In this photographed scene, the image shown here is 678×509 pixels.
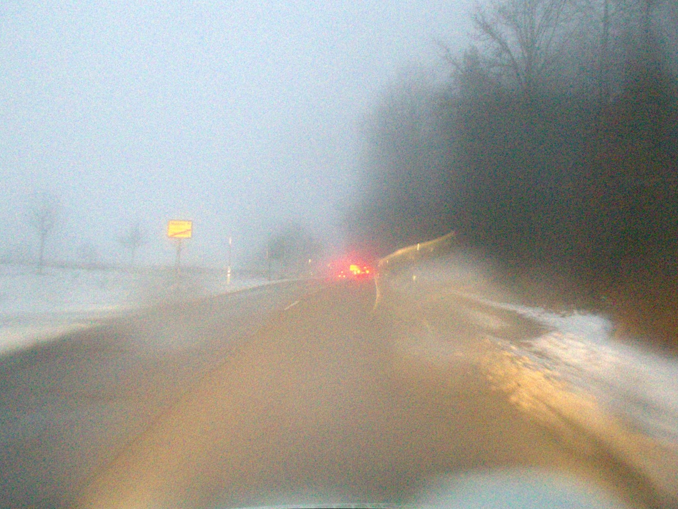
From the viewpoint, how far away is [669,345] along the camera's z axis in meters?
10.1

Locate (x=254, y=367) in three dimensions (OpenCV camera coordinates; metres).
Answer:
(-1.12, 1.43, 9.10)

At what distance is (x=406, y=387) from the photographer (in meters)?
7.88

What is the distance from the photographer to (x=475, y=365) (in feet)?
32.5

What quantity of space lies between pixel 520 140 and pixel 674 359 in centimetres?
2213

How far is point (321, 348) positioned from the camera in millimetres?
11077

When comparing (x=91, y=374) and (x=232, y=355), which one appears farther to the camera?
(x=232, y=355)

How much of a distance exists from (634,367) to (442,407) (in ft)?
10.7

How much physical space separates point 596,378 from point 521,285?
16.1m

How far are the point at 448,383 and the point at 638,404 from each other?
83.8 inches

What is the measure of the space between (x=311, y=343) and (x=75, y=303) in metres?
9.99

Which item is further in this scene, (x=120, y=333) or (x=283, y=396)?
(x=120, y=333)

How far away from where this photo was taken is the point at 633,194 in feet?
70.3

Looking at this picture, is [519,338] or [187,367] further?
[519,338]

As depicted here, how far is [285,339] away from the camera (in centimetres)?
1207

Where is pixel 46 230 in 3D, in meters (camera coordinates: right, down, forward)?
(-13.00, -1.01, 30.30)

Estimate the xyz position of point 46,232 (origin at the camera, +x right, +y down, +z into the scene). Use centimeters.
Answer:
(-1298, -92, 3029)

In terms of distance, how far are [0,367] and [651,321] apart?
370 inches

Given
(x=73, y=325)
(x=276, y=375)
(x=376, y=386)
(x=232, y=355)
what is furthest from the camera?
(x=73, y=325)

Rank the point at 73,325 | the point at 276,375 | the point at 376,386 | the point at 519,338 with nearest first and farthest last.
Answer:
the point at 376,386 < the point at 276,375 < the point at 519,338 < the point at 73,325

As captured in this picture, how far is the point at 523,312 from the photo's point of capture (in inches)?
822

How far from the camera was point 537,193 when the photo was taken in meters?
26.4

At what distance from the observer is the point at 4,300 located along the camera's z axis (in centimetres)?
1755
